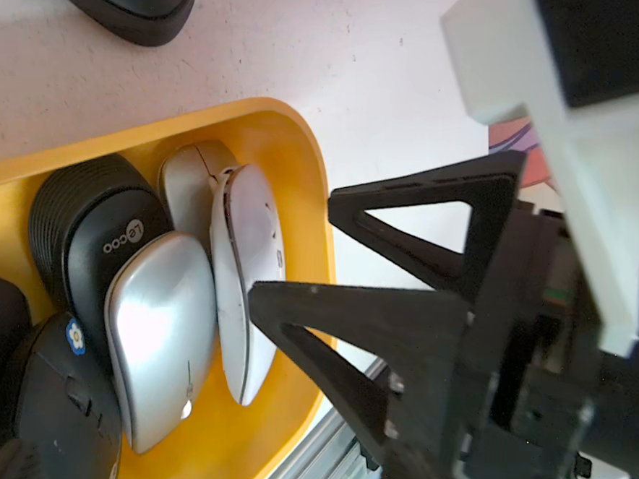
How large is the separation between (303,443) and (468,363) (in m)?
0.275

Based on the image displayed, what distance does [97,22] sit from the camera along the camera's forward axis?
196 millimetres

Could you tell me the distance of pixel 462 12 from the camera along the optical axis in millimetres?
132

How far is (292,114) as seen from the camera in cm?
21.9

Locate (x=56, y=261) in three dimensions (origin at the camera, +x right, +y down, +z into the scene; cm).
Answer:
(-10.4, 0.9, 17.5)

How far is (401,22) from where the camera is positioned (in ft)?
1.397

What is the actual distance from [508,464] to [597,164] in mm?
77

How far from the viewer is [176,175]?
0.732 feet

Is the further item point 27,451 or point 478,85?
point 478,85

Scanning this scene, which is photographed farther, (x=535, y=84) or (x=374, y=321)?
(x=374, y=321)

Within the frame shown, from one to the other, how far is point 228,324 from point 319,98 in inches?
7.10

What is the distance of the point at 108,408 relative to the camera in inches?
7.23

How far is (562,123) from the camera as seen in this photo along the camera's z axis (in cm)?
13.2

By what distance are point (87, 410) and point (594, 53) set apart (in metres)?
0.184

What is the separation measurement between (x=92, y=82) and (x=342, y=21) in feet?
0.696

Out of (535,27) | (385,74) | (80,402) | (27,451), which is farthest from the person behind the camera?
(385,74)

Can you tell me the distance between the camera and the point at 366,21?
38.1cm

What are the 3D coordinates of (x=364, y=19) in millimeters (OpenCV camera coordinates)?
(32, -160, 380)

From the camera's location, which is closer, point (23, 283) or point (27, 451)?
point (27, 451)

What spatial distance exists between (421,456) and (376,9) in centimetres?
36.1

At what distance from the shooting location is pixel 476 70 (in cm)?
13.5

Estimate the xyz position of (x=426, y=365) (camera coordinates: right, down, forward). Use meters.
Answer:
(0.027, 0.032, 0.148)

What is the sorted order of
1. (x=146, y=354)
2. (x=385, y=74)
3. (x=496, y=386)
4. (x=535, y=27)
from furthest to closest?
(x=385, y=74), (x=146, y=354), (x=496, y=386), (x=535, y=27)
